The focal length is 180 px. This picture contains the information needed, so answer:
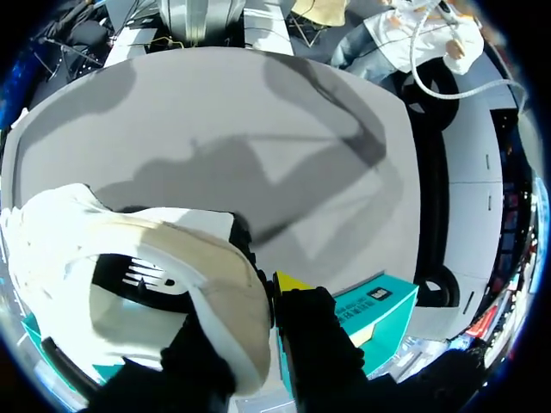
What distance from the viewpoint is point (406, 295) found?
31.5cm

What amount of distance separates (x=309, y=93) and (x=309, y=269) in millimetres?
400

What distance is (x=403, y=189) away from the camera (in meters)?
0.49

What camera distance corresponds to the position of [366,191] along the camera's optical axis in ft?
1.38

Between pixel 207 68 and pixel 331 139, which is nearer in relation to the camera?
pixel 207 68

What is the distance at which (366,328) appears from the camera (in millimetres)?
264

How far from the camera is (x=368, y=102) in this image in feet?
1.39

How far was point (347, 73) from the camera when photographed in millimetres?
399

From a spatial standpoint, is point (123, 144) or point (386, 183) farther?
point (386, 183)

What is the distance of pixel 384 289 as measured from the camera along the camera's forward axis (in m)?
0.38

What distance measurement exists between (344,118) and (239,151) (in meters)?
0.28

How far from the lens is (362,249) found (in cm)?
42.3

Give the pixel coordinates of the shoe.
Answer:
(156, 259)

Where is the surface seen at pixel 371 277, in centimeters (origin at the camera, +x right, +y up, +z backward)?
(29.6, -20.8, -44.4)

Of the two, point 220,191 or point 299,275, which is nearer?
point 220,191

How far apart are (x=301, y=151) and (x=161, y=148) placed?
27.1 centimetres

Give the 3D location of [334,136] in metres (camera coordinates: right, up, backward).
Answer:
(0.149, 0.161, -0.382)

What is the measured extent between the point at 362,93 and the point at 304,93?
0.22m
